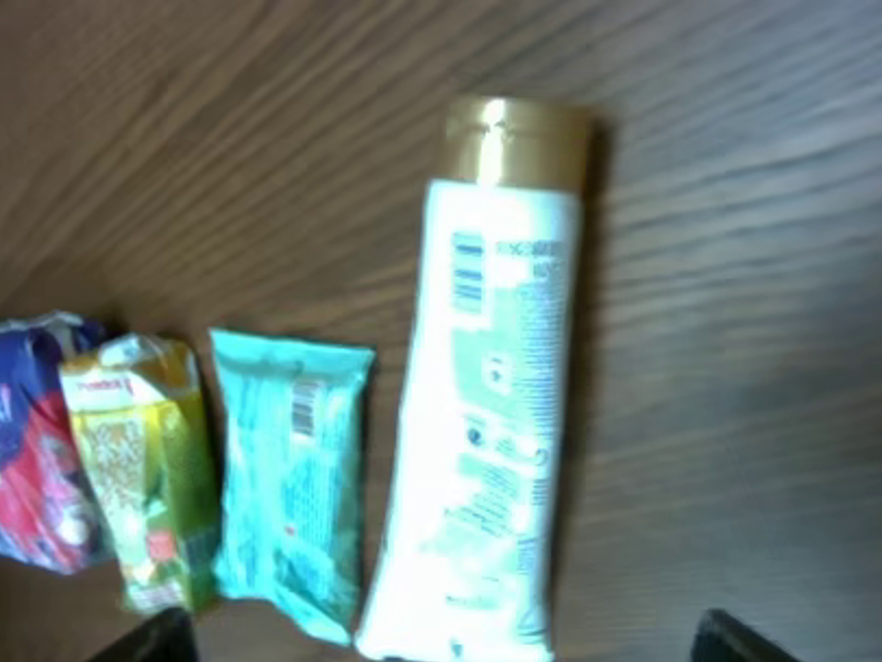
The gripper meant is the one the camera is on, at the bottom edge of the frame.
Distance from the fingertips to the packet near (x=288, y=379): 8.5 in.
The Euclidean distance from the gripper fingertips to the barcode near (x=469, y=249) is 5.5 in.
